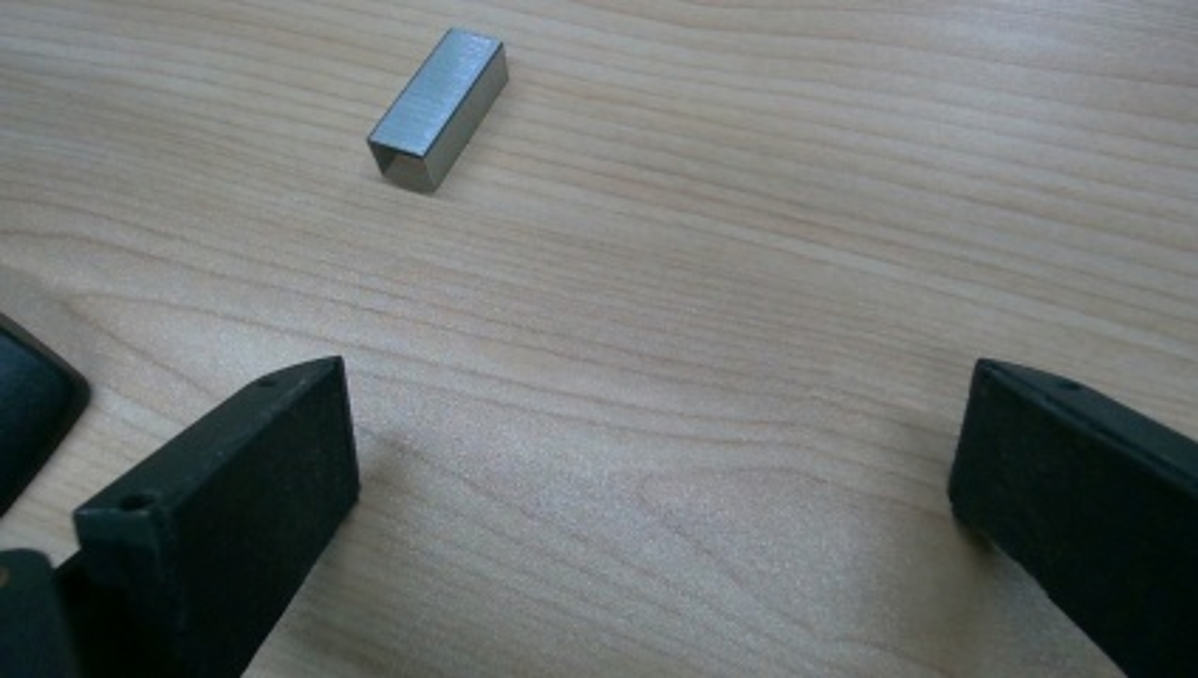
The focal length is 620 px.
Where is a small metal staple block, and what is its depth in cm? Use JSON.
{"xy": [436, 111], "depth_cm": 11.9}
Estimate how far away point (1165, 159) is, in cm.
12.5
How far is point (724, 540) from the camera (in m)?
0.09
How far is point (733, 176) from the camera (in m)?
0.12
